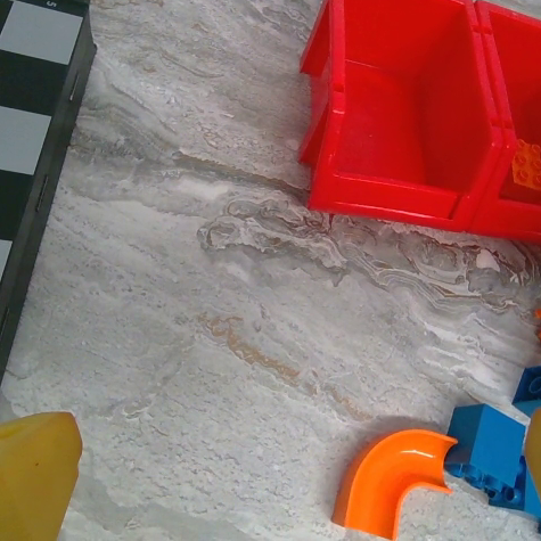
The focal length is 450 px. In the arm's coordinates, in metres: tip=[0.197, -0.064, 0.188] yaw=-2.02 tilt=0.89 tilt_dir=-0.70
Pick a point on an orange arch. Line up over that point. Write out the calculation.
Orange arch: pixel (401, 461)
Spot straight below the gripper: (210, 451)
Error right in the picture ≈ 0.114 m
Error up in the picture ≈ -0.005 m
Picture right, in the arm's axes = (cos(yaw), sin(yaw)) = (cos(-2.02), sin(-2.02)) = (-0.434, -0.901)
Picture up, in the arm's axes = (-sin(yaw), cos(yaw)) = (0.901, -0.434)
Move = error right · picture right + error up · picture up = 0.114 · (-0.434, -0.901) + (-0.005) · (0.901, -0.434) = (-0.054, -0.101) m
New position = tip + move = (0.197, -0.064) + (-0.054, -0.101) = (0.143, -0.165) m
Distance to move = √((-0.054)² + (-0.101)²) = 0.115 m
Lined up before the move (within 0.02 m)? 0.115 ≥ 0.02, so no
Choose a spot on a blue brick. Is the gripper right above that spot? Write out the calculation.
Blue brick: pixel (485, 456)
Spot straight below the gripper: (210, 451)
Error right in the picture ≈ 0.159 m
Error up in the picture ≈ -0.002 m
Picture right, in the arm's axes = (cos(yaw), sin(yaw)) = (cos(-2.02), sin(-2.02)) = (-0.434, -0.901)
Picture up, in the arm's axes = (-sin(yaw), cos(yaw)) = (0.901, -0.434)
Move = error right · picture right + error up · picture up = 0.159 · (-0.434, -0.901) + (-0.002) · (0.901, -0.434) = (-0.071, -0.142) m
New position = tip + move = (0.197, -0.064) + (-0.071, -0.142) = (0.126, -0.206) m
Distance to move = √((-0.071)² + (-0.142)²) = 0.159 m
Lined up (within 0.02 m)? 0.159 ≥ 0.02, so no
